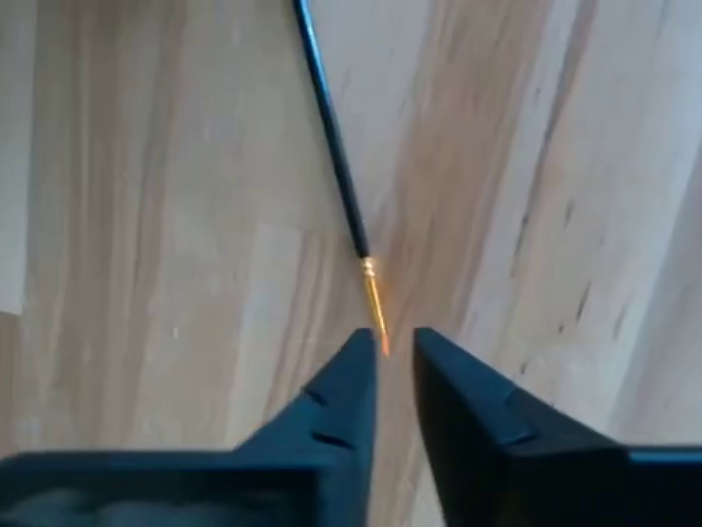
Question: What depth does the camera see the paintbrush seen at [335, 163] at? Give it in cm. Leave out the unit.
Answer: 15.8

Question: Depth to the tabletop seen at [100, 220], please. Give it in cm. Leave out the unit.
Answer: 17.5

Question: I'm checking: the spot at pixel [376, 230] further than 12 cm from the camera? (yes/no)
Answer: yes

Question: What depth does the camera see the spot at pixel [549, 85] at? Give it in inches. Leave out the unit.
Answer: 5.7

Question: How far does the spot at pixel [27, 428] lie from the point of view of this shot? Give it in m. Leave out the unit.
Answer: 0.196

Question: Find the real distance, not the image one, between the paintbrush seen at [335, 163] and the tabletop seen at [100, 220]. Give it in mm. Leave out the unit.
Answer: 90

